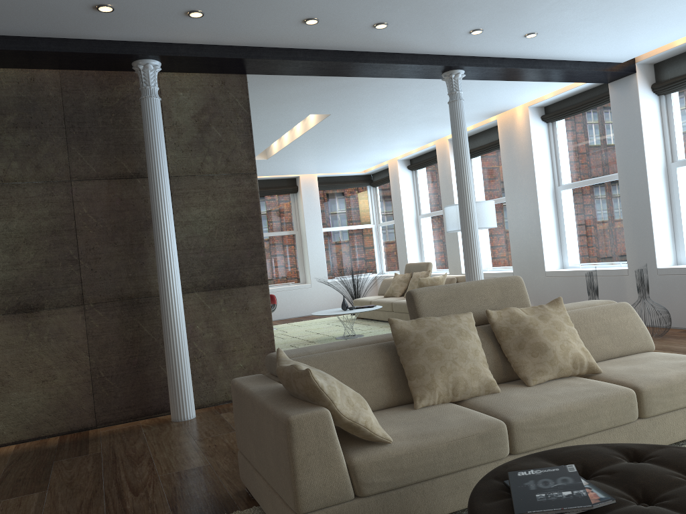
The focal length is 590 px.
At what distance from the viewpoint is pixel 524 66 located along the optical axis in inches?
239

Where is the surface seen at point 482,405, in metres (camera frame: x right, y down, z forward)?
(0.67, 0.72, 2.86)

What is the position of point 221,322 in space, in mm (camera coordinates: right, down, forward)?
(-1063, 577, 5193)

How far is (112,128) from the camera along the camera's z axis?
491 centimetres

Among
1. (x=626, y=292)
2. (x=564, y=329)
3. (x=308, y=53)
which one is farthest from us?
(x=626, y=292)

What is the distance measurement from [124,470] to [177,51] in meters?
3.14

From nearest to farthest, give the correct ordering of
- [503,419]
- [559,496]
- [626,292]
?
[559,496]
[503,419]
[626,292]

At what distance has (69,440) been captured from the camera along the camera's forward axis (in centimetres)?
450

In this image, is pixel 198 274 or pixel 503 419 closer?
pixel 503 419

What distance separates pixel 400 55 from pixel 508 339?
10.7 feet

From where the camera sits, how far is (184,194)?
512 centimetres

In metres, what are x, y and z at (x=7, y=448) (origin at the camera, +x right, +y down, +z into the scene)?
(-2.51, 1.44, 4.45)

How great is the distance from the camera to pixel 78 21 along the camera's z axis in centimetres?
414

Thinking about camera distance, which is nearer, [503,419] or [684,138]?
[503,419]

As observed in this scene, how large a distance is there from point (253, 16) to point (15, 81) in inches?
77.6

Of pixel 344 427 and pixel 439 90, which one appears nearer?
pixel 344 427

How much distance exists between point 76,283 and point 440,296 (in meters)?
3.03

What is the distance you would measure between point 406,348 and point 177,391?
244 centimetres

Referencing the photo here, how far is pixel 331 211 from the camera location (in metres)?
13.4

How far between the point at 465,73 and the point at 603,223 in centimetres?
311

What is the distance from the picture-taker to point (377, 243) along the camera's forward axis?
1374 cm

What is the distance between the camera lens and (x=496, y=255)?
983 cm

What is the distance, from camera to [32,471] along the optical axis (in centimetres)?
383
